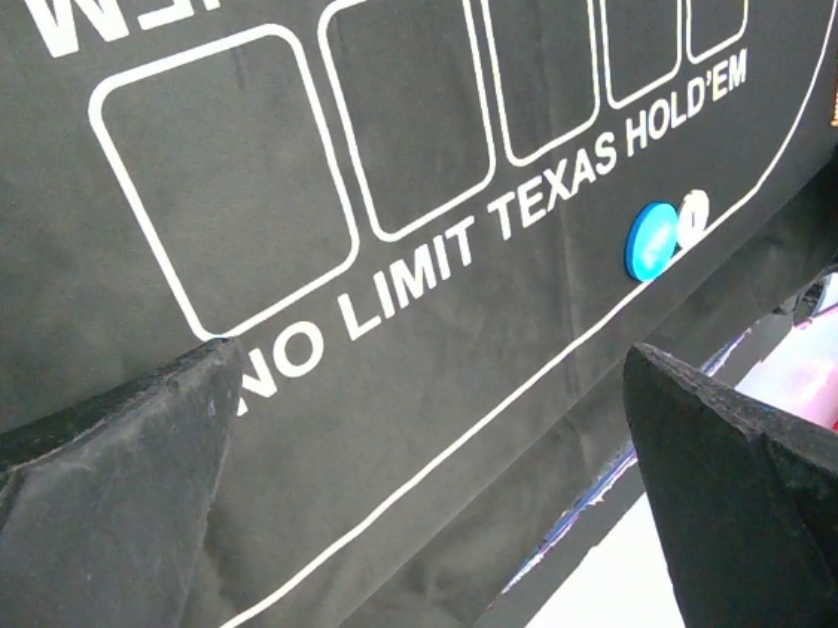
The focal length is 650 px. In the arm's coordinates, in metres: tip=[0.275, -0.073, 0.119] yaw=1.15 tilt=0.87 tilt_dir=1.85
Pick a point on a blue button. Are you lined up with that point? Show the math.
Blue button: at (654, 232)
Going straight down, the gripper lands at: (233, 250)
Offset right in the picture ≈ 0.266 m
Offset up in the picture ≈ -0.045 m, ignoring height (the point only appears above the landing spot because of the viewpoint)
Picture right, in the arm's axes = (cos(yaw), sin(yaw)) = (cos(1.15), sin(1.15)) = (0.408, 0.913)
Picture up, in the arm's axes = (-sin(yaw), cos(yaw)) = (-0.913, 0.408)
Move = offset right · picture right + offset up · picture up = 0.266 · (0.408, 0.913) + (-0.045) · (-0.913, 0.408) = (0.150, 0.224) m
New position = tip + move = (0.275, -0.073) + (0.150, 0.224) = (0.425, 0.151) m
Length of the move = √(0.150² + 0.224²) = 0.270 m
Lined up (within 0.02 m)? 0.270 ≥ 0.02, so no
